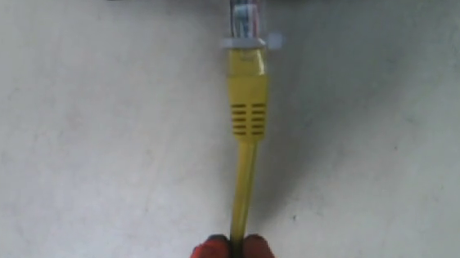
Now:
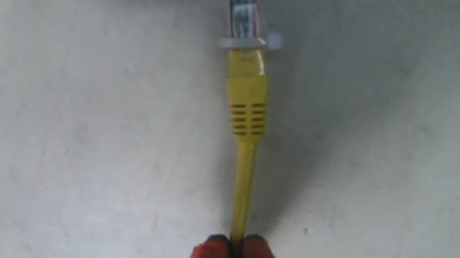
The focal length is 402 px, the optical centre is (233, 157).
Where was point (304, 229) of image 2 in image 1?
[293, 217]
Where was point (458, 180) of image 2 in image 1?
[442, 171]
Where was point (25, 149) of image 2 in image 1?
[18, 133]
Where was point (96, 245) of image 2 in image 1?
[88, 230]
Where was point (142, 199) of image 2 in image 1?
[134, 185]
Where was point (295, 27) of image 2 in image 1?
[287, 18]
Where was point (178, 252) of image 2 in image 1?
[169, 238]
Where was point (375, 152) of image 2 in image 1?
[363, 142]
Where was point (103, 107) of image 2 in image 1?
[96, 93]
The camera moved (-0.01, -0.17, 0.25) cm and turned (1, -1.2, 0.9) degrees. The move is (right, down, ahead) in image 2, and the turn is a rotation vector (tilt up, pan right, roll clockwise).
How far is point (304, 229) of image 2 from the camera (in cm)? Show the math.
In image 1: (293, 217)
Lens distortion: small
Without the rotation = (293, 217) rotated by (-1, 1.2, -0.9) degrees = (303, 223)
Shift in y = 223 - 229 = -6 px, too small to triangulate
Estimated depth ~ 13.6 cm
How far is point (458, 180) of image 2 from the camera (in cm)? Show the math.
In image 1: (442, 171)
Lens distortion: small
Without the rotation = (442, 171) rotated by (-1, 1.2, -0.9) degrees = (453, 175)
Shift in x = 453 - 458 = -5 px, too small to triangulate
Estimated depth ~ 13.3 cm
